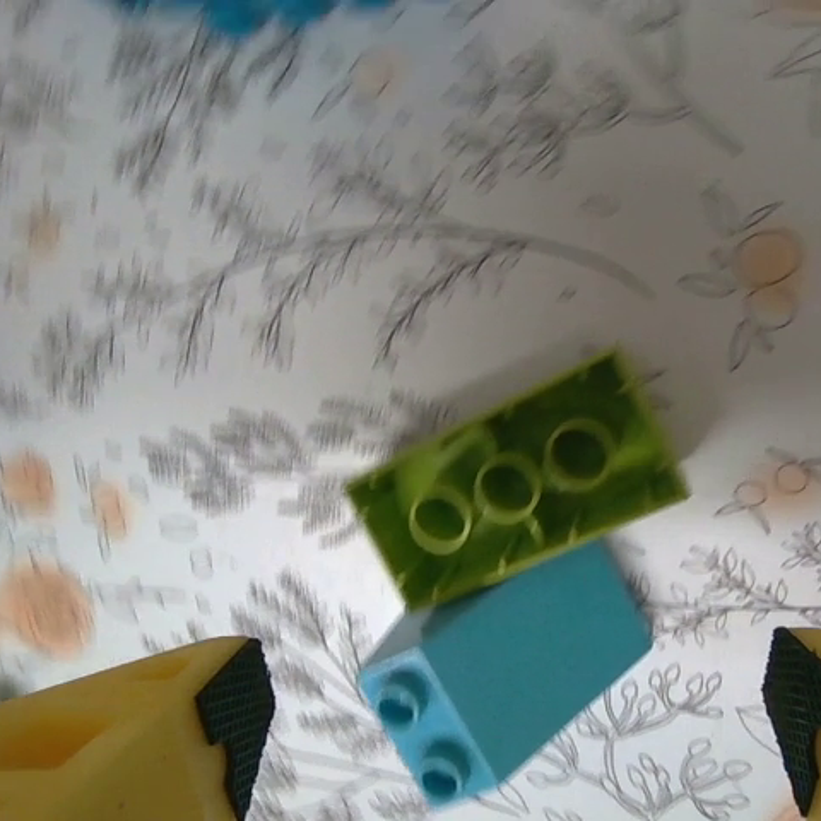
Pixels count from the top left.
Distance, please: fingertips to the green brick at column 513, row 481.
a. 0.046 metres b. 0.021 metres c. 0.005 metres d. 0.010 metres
a
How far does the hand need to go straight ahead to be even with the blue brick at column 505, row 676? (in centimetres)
2.6 centimetres.
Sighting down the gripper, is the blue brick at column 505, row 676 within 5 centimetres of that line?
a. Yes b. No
a
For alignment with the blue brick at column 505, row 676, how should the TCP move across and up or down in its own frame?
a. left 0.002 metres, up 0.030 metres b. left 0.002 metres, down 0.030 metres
b
